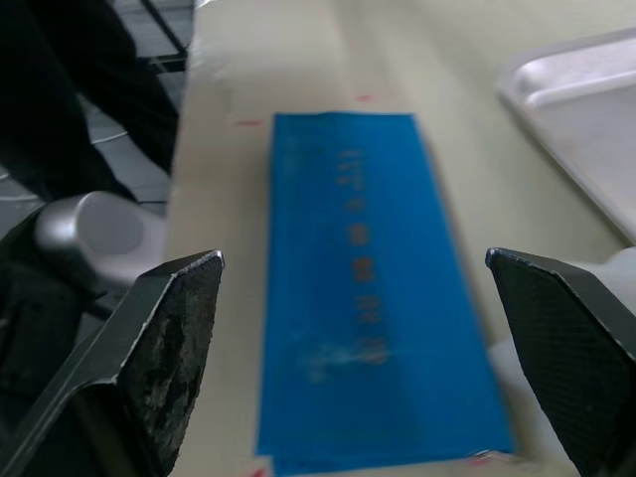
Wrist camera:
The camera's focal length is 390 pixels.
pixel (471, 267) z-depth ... 6.9 in
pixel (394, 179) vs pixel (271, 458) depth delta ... 2.9 in
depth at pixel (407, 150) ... 8.4 in
